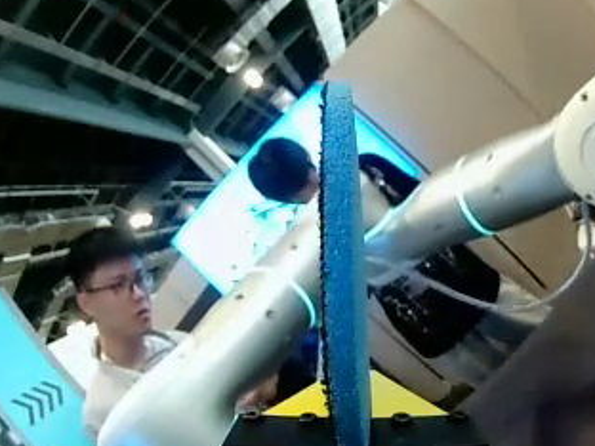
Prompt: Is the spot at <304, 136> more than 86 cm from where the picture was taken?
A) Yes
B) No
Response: A

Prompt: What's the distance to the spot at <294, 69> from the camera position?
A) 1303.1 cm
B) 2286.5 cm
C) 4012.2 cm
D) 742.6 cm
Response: D

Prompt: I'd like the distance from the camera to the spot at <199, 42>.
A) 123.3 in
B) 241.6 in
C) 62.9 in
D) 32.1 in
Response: B

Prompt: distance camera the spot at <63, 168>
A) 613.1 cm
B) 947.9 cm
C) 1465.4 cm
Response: A

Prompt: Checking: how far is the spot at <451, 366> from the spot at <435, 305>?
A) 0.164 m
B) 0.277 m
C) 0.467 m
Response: B

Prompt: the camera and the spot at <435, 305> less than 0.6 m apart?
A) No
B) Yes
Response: A

